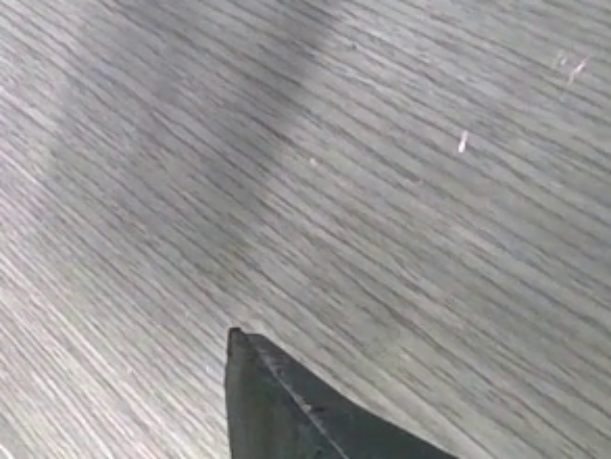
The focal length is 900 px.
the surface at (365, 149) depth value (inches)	7.6
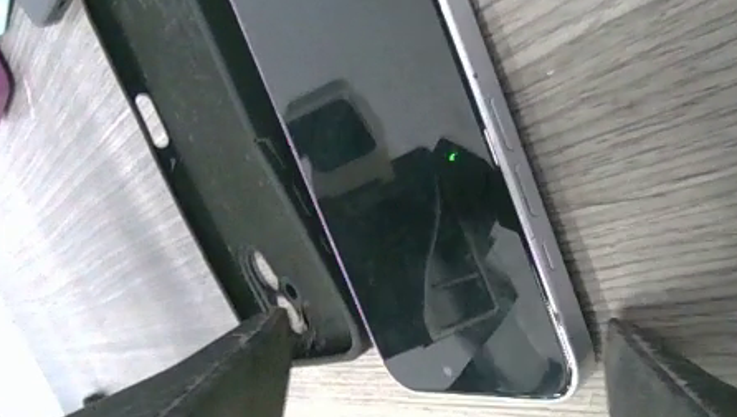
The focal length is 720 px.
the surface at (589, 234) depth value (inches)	5.6
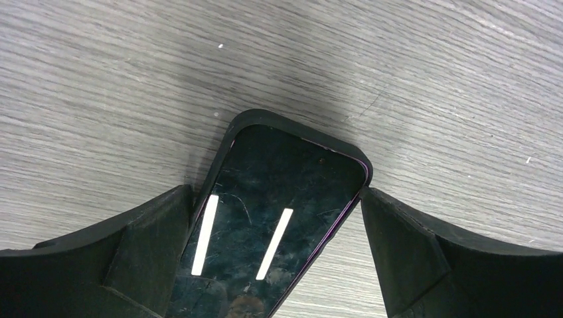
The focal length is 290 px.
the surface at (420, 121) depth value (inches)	5.6
